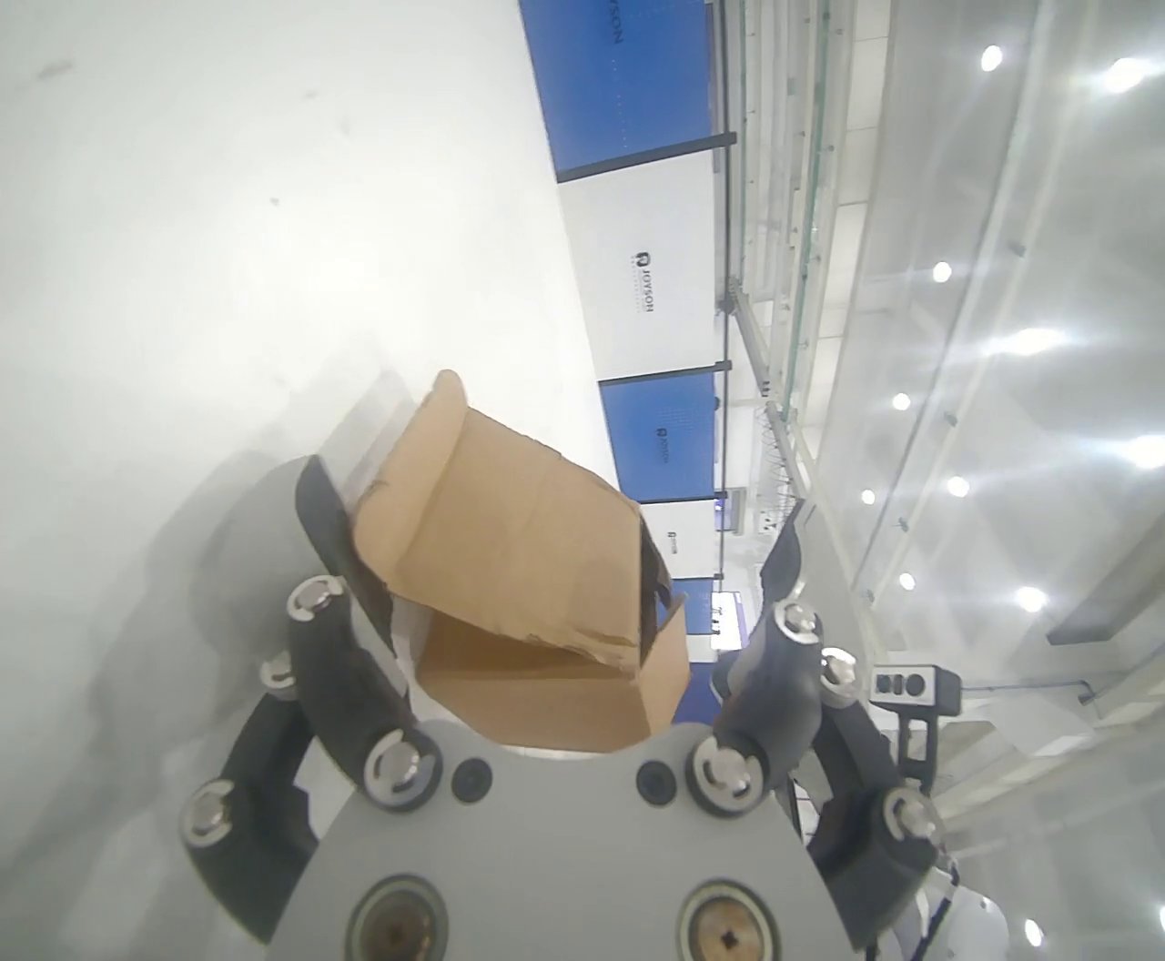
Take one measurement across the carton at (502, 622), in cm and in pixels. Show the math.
Real size ≈ 10.2 cm
Opposite edges: (444, 705), (603, 480)
Apparent size = √((603 − 444)² + (705 − 480)²) = 276 px
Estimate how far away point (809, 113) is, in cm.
406.1
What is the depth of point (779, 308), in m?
5.774
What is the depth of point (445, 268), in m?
0.203
